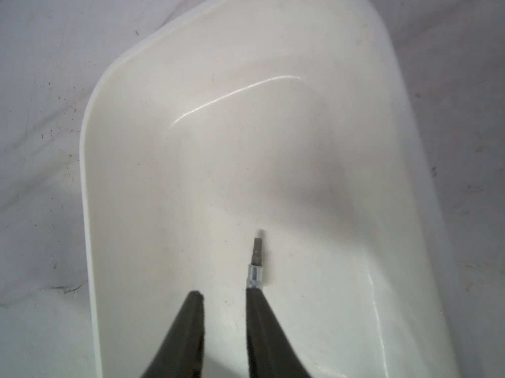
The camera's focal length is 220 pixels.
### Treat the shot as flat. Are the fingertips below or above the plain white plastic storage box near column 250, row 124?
Below.

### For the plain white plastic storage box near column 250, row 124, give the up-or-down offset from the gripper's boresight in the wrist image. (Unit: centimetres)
Up 4.7 cm.

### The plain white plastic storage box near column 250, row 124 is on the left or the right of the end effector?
Right.

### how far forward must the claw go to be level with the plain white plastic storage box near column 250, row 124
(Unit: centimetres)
9.3 cm.

